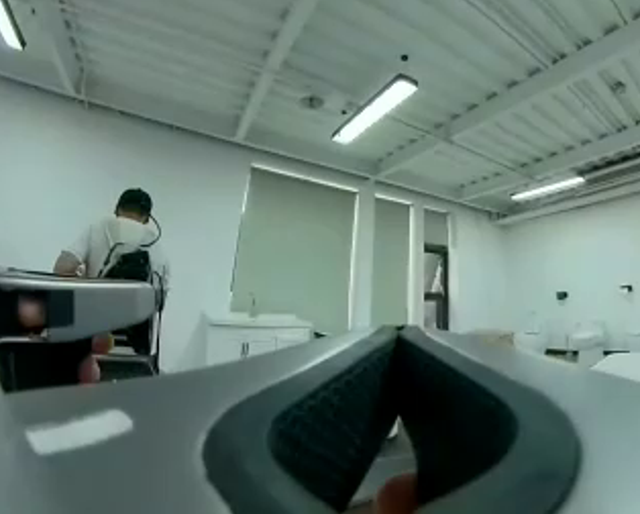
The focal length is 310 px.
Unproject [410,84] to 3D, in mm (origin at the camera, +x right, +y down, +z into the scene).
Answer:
(602, -1199, 1856)

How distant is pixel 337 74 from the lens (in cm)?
235.0

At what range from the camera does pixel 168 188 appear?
3347mm

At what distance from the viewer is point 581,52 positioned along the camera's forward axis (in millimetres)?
1396

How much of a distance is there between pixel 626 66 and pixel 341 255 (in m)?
3.928

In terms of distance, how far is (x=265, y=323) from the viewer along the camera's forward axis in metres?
3.229

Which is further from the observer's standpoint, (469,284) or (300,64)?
(469,284)

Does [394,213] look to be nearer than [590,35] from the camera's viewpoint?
No

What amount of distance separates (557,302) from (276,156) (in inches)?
202.01

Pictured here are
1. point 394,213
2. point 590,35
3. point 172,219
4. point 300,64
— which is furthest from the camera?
point 394,213

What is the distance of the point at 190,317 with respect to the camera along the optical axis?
3.421 metres

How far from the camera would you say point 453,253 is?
197.25 inches

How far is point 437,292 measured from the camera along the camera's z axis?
508.6 centimetres

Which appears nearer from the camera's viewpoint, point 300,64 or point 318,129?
point 300,64

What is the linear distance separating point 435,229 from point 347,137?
2934mm

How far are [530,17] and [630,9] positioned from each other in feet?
2.493

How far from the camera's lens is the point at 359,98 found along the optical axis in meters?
2.682

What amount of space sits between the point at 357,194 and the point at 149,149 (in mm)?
2736

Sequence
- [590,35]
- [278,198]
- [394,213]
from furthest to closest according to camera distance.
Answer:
[394,213] > [278,198] > [590,35]

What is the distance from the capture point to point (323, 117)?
10.205 ft

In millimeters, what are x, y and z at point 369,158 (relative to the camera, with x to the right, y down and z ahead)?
(656, -1342, 4032)

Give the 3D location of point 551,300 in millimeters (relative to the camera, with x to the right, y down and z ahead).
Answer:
(3916, 984, 4502)

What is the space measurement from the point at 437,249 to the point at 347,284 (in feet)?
6.051
